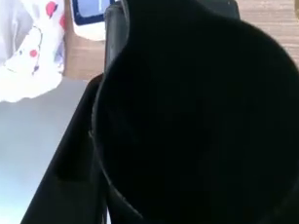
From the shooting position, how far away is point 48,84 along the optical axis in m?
0.585

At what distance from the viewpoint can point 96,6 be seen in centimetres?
46.3

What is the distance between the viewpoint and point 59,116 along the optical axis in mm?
1719

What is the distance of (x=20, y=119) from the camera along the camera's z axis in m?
1.917

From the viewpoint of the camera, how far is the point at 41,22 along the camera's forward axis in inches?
21.02

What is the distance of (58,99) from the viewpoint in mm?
1717

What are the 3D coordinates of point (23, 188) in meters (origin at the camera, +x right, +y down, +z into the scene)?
(-0.774, 0.471, 1.933)

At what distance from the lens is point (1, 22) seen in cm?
65.2

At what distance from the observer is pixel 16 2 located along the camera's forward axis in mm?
642

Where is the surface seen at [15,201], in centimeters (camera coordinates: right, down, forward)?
(-84.4, 56.4, 198.2)

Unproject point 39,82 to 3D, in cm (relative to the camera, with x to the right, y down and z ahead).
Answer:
(-20.3, -5.5, 57.6)

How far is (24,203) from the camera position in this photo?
6.319 feet
